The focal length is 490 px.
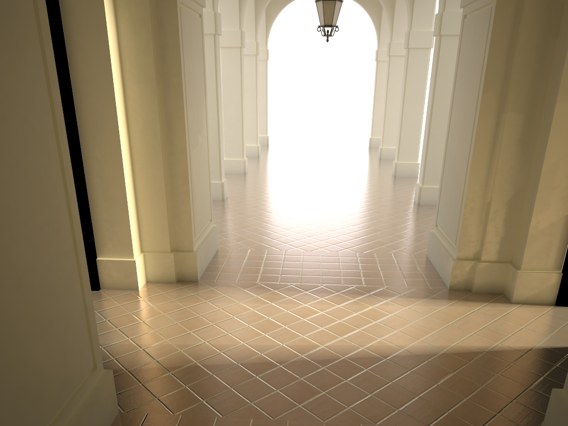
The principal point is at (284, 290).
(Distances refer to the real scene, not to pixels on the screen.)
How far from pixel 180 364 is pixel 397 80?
1594 centimetres

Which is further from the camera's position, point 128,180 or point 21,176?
point 128,180

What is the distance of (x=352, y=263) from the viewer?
7.64 metres

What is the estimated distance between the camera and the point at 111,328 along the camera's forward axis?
5541 mm

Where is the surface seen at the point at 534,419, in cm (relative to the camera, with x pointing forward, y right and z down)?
(409, 211, 109)

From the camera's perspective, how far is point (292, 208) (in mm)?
11036

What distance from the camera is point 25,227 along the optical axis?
110 inches

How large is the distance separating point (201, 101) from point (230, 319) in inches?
130

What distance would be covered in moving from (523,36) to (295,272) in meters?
4.03

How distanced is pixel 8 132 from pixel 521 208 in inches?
226

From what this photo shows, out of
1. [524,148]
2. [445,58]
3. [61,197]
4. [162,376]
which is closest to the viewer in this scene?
[61,197]

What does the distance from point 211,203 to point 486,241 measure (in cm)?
418

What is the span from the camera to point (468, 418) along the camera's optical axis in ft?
13.4

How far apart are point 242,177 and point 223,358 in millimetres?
10570

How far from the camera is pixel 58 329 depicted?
3191 mm

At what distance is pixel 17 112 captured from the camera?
2.68 meters

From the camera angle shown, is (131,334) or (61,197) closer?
(61,197)

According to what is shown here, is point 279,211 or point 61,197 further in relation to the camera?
point 279,211

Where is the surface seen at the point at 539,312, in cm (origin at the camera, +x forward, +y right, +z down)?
(604, 318, 27)

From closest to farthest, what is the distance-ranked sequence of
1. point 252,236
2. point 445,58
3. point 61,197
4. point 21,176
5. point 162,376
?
point 21,176, point 61,197, point 162,376, point 252,236, point 445,58

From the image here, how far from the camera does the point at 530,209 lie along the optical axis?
5.97 m

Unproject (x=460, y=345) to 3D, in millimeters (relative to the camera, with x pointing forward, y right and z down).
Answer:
(5259, 1907, 593)

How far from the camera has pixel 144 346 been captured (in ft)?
17.0
